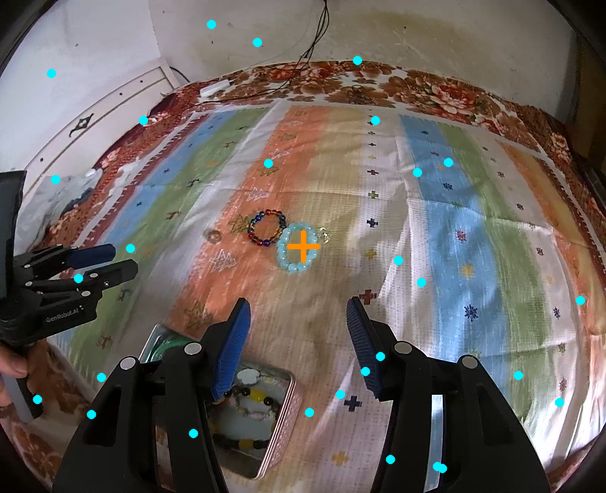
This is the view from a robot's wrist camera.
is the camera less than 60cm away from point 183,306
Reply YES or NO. YES
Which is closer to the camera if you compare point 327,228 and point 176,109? point 327,228
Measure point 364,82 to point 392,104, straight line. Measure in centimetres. 18.3cm
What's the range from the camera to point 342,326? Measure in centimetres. 23.1cm
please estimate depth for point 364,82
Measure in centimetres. 67.2cm
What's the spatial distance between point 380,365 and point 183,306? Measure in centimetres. 26.2cm
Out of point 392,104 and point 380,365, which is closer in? point 380,365
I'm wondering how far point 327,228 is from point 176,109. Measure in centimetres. 93.1cm
